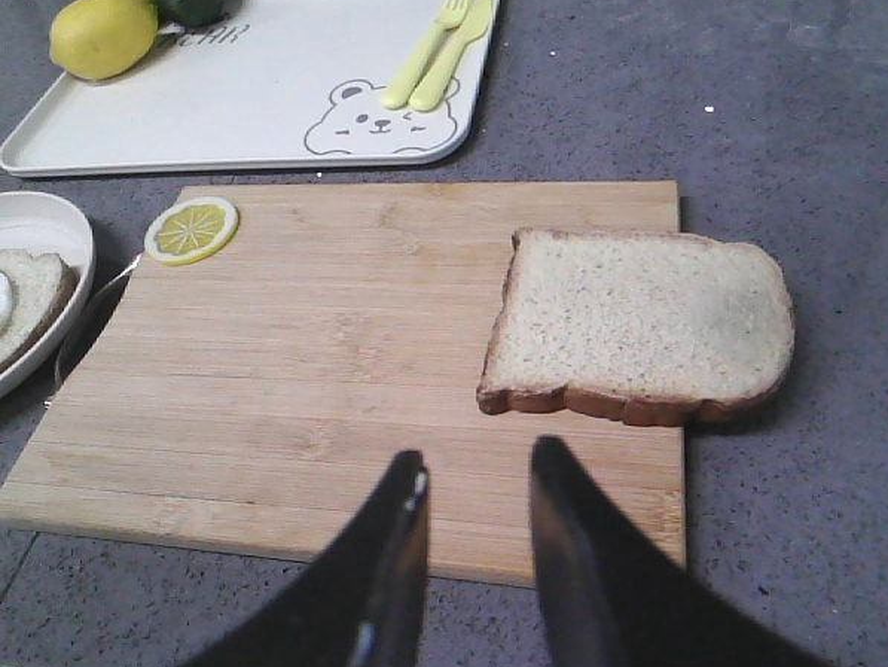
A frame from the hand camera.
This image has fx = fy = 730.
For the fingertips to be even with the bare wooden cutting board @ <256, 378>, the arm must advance 25 centimeters.
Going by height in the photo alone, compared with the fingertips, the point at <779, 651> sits lower.
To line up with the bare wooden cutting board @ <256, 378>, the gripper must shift left.
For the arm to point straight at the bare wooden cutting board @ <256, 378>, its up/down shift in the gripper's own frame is 10 centimeters down.
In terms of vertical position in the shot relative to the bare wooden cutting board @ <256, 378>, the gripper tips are further down.
